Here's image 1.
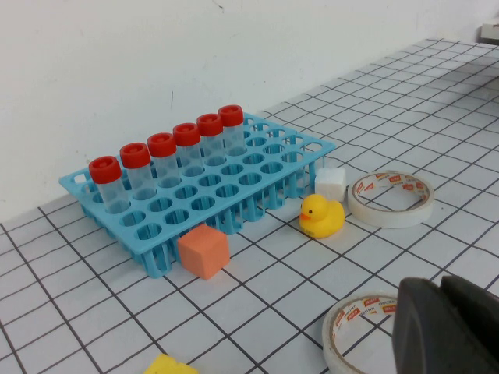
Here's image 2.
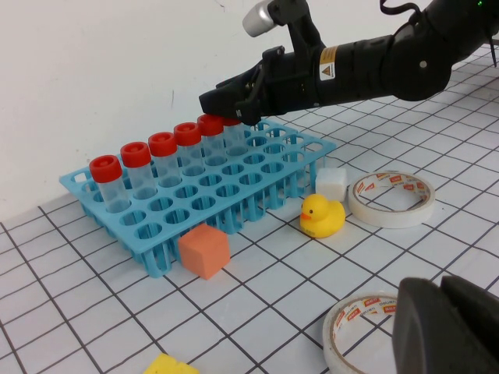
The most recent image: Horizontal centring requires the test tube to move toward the right.
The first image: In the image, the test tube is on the left.
